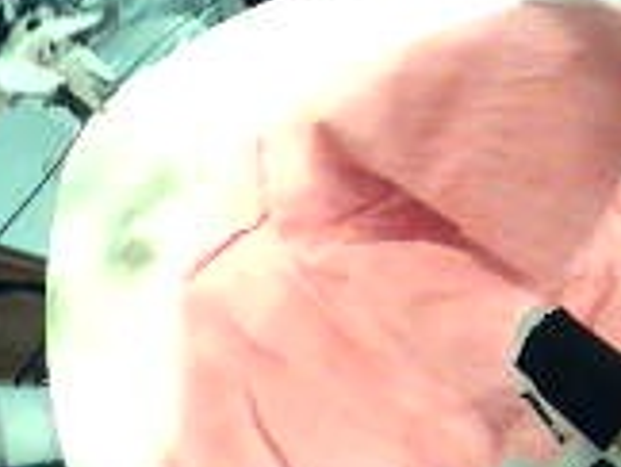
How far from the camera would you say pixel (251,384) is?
Around 15.2 centimetres

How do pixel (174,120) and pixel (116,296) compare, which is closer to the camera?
Pixel (116,296)

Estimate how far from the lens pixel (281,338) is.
Around 15.3 centimetres

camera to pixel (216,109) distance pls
Around 24.9 centimetres

